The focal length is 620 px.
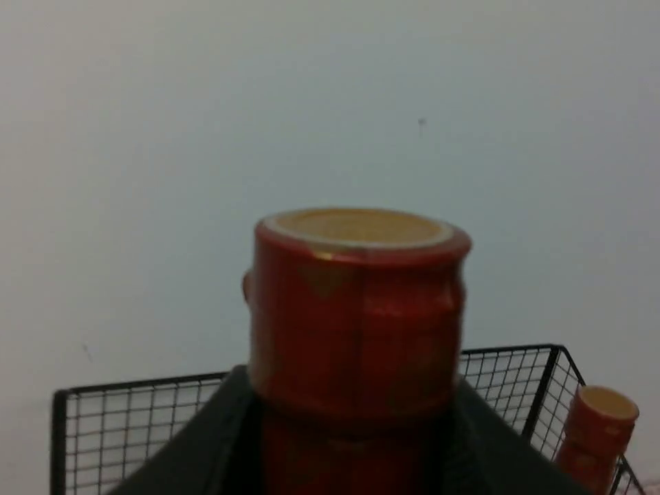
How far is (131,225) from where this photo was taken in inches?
14.29

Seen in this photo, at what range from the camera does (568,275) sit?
52.7 centimetres

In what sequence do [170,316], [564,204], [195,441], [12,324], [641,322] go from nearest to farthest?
1. [195,441]
2. [12,324]
3. [170,316]
4. [564,204]
5. [641,322]

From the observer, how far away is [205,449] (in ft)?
0.27

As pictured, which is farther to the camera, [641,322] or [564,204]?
[641,322]

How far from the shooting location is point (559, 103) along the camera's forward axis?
447 mm

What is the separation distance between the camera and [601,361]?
0.60 meters

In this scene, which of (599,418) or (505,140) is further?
(505,140)

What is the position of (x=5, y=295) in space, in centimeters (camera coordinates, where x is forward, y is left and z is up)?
(35.2, 18.3, -2.7)

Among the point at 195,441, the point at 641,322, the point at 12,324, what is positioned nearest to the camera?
the point at 195,441

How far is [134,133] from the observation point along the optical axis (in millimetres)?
342

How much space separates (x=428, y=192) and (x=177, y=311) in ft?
0.62

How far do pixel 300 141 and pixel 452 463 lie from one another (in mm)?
312

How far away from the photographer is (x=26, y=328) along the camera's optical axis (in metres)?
0.36

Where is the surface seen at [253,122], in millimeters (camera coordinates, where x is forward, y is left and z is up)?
(365, 45, 74)

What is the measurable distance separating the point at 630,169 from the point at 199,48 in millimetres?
355

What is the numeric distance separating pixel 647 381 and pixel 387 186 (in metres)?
0.41

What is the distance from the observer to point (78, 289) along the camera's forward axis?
0.37 meters

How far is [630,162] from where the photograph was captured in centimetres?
49.9

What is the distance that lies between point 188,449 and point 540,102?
1.361 feet

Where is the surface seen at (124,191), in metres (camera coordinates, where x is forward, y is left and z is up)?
(0.353, 0.116, 0.032)

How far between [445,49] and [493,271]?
0.18 m

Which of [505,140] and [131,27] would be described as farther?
[505,140]
